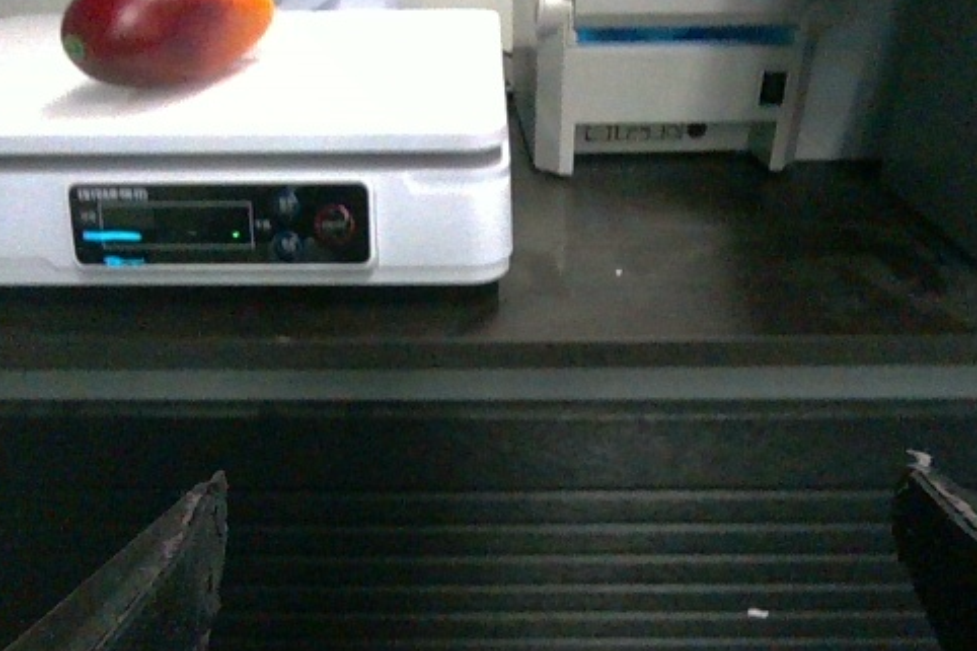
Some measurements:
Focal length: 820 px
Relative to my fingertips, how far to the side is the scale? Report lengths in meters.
0.069m to the left, roughly.
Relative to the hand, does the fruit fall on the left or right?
Left, as far as I can tell.
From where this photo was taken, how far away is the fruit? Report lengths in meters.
Roughly 0.371m.
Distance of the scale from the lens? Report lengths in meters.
It's roughly 0.350m from the lens.
